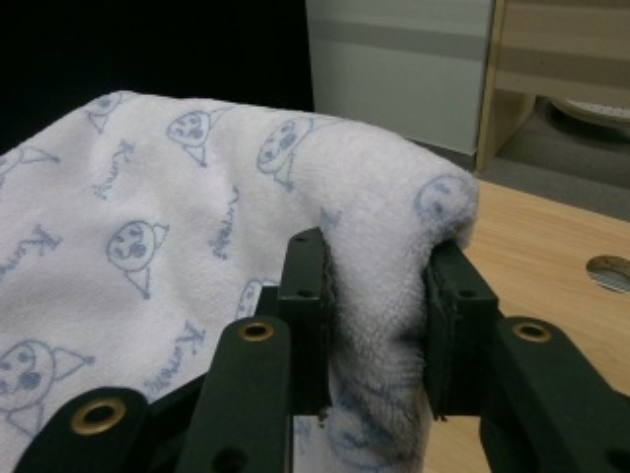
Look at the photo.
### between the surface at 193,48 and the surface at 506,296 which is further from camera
The surface at 193,48, it's more distant.

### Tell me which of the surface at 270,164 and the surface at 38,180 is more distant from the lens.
The farther one is the surface at 38,180.

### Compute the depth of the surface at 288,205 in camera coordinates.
Close to 11.7 centimeters.

